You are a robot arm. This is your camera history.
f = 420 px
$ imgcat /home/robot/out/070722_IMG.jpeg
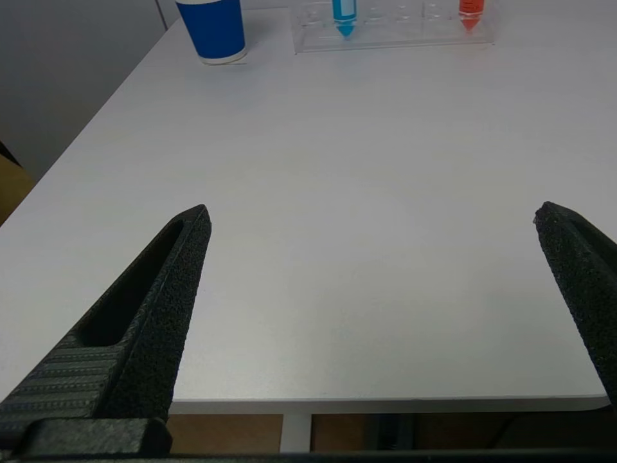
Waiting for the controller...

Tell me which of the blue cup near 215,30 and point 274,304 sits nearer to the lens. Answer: Point 274,304.
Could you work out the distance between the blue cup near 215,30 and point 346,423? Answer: 435 mm.
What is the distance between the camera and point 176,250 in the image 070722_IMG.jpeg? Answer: 103 mm.
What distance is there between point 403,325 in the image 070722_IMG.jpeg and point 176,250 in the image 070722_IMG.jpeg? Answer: 170 mm.
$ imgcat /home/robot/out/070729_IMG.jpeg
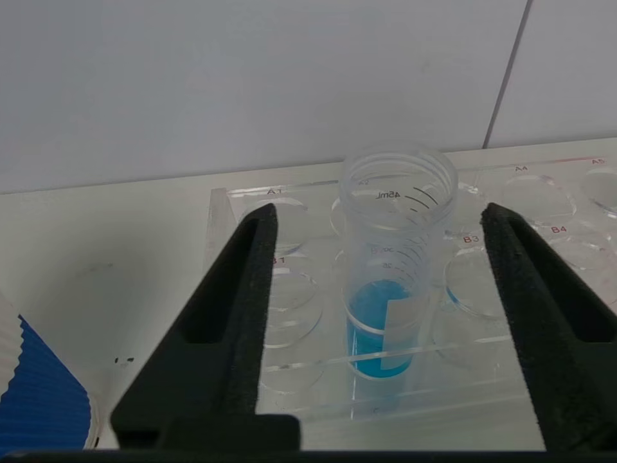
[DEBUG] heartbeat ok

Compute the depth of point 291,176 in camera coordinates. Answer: 299 mm.
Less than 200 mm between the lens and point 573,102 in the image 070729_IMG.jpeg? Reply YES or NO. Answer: NO.
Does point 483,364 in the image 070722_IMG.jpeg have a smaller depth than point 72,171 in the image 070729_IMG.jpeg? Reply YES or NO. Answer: YES.
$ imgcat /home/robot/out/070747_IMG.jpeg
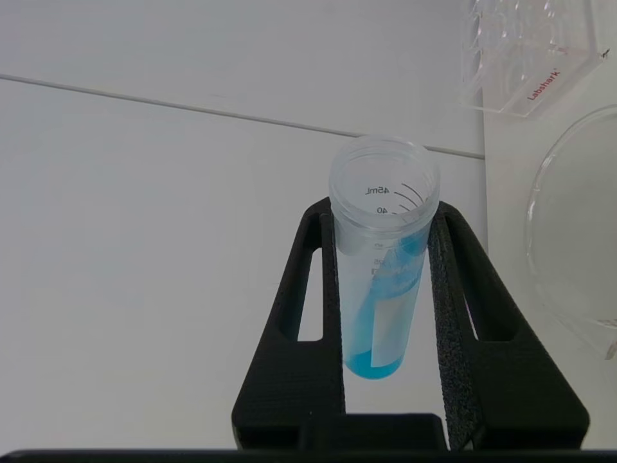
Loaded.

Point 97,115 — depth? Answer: 423 mm.
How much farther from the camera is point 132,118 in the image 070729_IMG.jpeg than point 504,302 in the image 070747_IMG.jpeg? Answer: 183 mm.
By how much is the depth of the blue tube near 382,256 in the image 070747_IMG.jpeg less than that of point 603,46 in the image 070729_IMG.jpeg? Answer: 130 mm.
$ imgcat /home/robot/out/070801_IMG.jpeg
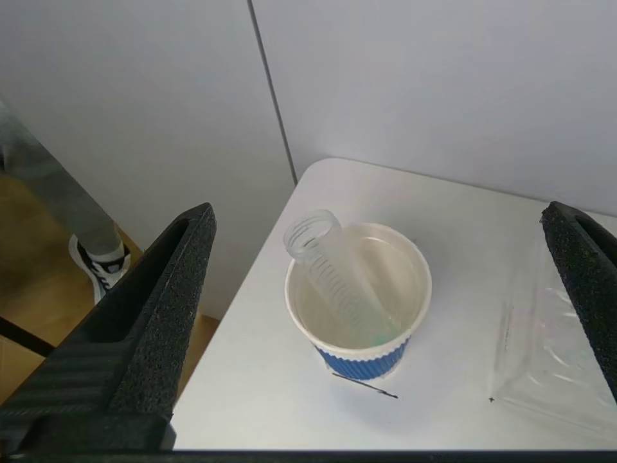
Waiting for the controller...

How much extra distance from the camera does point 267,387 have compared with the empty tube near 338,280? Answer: 43 mm.
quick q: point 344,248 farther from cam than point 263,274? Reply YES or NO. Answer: NO.
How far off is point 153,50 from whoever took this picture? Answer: 402 mm.
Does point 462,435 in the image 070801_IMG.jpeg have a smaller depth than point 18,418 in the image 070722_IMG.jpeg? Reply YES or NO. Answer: NO.
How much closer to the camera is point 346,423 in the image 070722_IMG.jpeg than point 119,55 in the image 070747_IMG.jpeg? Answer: 179 mm.
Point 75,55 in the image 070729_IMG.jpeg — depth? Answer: 233 mm.
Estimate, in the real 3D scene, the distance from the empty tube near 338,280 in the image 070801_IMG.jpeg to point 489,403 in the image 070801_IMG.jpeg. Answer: 140 mm.
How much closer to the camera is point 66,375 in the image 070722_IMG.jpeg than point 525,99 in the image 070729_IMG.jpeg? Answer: 201 mm.
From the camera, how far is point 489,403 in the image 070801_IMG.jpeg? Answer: 280 mm.
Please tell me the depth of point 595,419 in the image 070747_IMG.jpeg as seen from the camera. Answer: 271 mm.
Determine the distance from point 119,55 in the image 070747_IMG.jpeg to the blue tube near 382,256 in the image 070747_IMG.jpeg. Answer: 434 mm.
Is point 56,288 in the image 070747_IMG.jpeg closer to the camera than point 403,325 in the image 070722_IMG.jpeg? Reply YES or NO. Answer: NO.
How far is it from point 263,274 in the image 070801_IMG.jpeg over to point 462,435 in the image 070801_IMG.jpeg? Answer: 202 mm.
